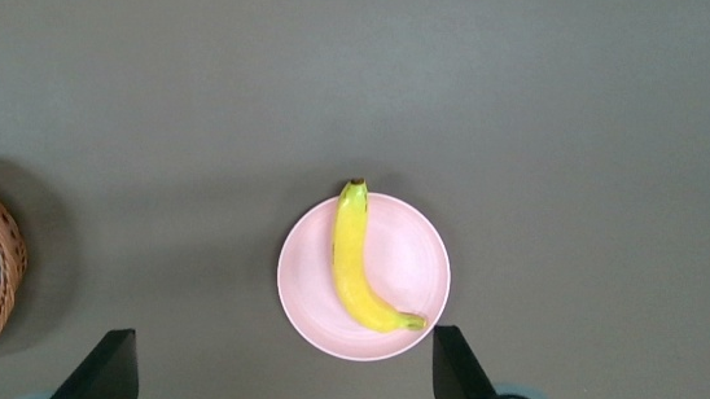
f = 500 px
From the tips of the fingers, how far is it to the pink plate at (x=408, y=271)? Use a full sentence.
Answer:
The pink plate at (x=408, y=271) is located 0.450 m from the end effector's fingertips.
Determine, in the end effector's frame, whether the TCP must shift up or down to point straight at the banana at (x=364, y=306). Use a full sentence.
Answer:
For pointing at the banana at (x=364, y=306), the required vertical shift in the gripper's own frame is down.
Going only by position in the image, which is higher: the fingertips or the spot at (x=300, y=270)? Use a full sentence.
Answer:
In the image, the spot at (x=300, y=270) appears higher than the fingertips.
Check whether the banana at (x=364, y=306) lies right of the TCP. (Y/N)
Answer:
Y
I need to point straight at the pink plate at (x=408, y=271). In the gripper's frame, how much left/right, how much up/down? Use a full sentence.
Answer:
In the gripper's own frame, pointing the fingers straight at the pink plate at (x=408, y=271) calls for a shift of 0.121 m to the right and 0.128 m down.
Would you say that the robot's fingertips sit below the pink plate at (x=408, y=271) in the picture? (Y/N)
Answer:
Y.
